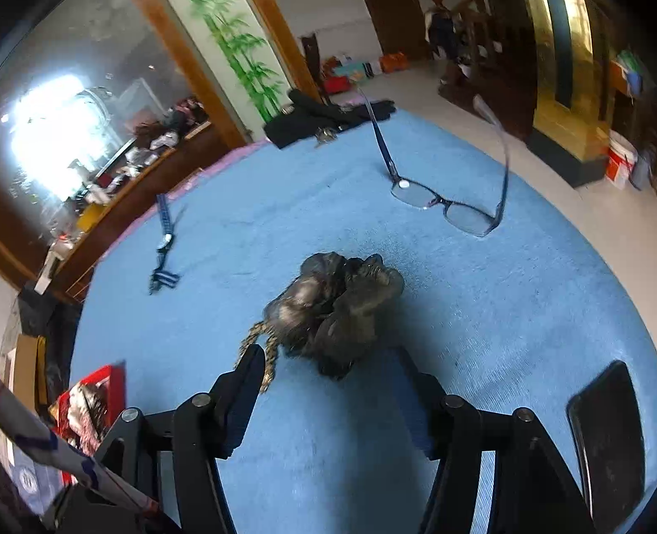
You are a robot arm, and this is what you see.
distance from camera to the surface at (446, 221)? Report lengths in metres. ~0.243 metres.
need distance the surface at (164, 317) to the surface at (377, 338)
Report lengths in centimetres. ~28.9 centimetres.
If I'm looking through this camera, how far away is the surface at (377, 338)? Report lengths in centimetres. ~19.9 centimetres.
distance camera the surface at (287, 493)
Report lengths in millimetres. ~141 millimetres.
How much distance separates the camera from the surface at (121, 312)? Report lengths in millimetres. ~354 millimetres.
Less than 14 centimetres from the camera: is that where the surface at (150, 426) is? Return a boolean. True
